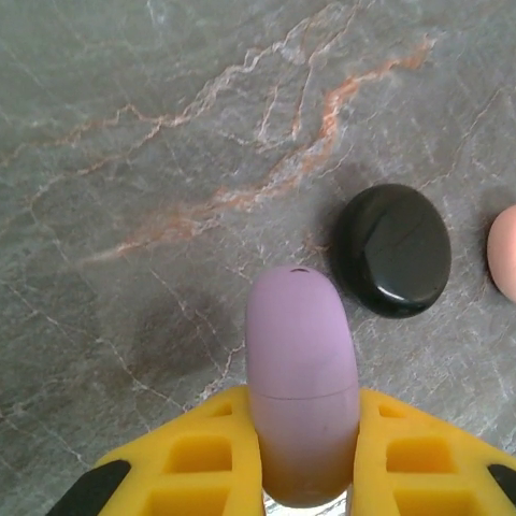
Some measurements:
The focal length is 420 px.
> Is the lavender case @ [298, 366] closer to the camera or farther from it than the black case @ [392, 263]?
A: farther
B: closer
B
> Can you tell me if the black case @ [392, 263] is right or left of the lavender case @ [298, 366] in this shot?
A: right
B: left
A
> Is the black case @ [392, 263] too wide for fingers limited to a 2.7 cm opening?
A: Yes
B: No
A
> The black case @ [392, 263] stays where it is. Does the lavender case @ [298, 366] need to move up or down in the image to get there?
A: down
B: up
B
